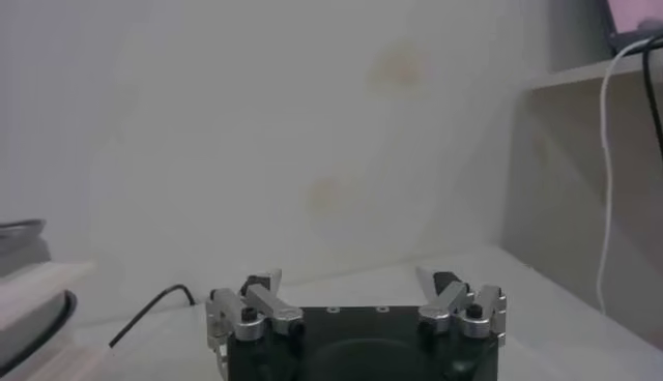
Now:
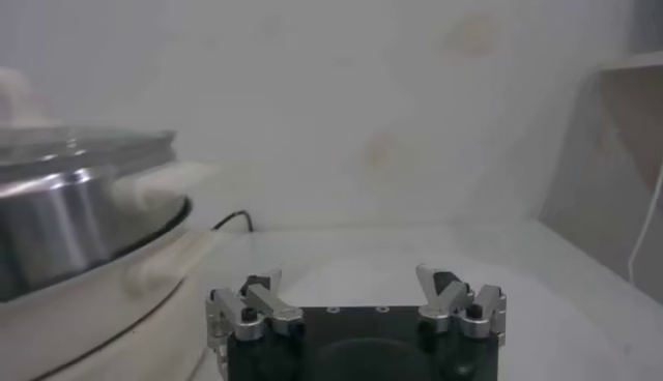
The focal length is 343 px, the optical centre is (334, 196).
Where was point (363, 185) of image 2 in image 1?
[309, 237]
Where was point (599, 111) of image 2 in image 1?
[538, 129]
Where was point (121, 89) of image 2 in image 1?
[19, 165]
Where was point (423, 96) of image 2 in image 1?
[359, 135]
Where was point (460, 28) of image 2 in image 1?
[386, 62]
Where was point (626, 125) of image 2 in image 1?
[566, 140]
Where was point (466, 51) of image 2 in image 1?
[396, 84]
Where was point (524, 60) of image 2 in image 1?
[456, 87]
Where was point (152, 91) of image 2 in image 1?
[57, 163]
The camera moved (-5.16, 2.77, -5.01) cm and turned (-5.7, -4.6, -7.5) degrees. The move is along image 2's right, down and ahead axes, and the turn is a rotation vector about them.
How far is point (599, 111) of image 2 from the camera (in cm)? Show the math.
Same point in image 1: (538, 129)
Lens distortion: small
With the camera's turn undone = (538, 129) rotated by (5.7, 4.6, 7.5) degrees = (592, 120)
Disparity in y = 120 - 111 = 9 px, too small to triangulate
Depth ≈ 57.6 cm
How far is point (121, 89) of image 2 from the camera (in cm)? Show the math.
Same point in image 1: (19, 165)
Lens distortion: small
With the camera's turn undone = (19, 165) rotated by (5.7, 4.6, 7.5) degrees = (69, 96)
Disparity in x = 69 - 121 = -52 px
Pixels from centre = 69 - 334 = -265 px
Depth = (focal length * move right - pixels from centre * move ahead) / disparity = (343 * (-5.16) - (-265) * (-5.01)) / (-52) = (-1769.88 - 1327.65) / (-52) = -3097.53 / (-52) = 59.6 cm
